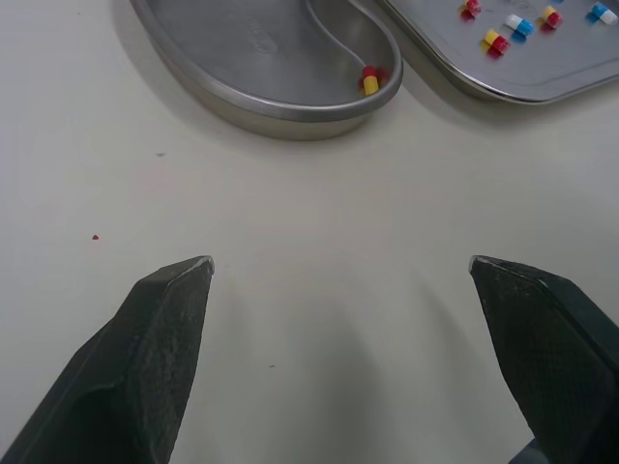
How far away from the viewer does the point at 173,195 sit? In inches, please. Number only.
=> 5.8
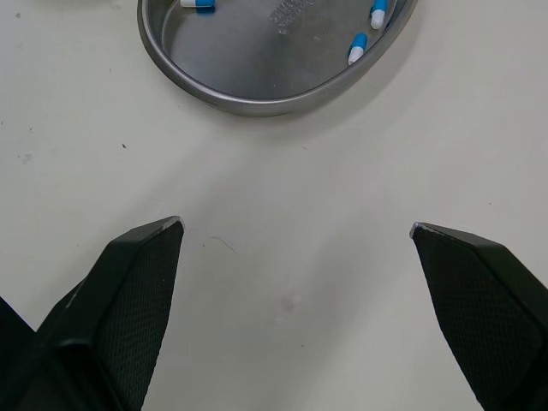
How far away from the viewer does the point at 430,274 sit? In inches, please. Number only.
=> 3.6
